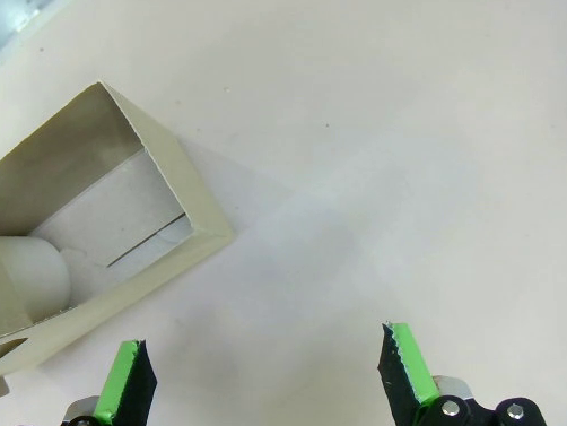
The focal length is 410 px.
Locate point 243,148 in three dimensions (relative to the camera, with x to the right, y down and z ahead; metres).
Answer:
(-0.025, -0.040, 0.251)

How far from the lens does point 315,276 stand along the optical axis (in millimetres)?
237

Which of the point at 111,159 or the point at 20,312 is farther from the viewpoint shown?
the point at 111,159

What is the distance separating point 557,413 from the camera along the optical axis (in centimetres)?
21.0

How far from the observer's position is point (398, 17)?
0.254m

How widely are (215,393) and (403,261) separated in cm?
13.9

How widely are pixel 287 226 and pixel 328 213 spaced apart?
2.5 cm

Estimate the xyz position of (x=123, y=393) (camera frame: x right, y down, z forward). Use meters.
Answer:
(-0.043, 0.049, 0.098)

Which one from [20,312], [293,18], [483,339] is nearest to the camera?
[20,312]

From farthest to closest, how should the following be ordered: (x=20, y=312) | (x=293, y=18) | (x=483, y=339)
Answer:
(x=293, y=18), (x=483, y=339), (x=20, y=312)

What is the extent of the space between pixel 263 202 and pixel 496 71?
0.598 feet

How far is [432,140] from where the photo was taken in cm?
24.2

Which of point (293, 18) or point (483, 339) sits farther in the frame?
point (293, 18)

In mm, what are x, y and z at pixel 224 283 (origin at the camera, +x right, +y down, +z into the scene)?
(-35, 42, 241)

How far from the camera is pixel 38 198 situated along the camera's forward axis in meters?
0.223

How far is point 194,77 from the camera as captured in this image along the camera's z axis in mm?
260

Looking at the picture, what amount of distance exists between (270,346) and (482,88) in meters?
0.214

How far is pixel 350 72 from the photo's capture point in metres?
0.252

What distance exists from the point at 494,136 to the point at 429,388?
7.70 inches

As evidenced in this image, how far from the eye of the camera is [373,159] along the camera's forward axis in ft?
0.797

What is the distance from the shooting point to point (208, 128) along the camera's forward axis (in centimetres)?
25.5

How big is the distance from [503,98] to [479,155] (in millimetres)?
47
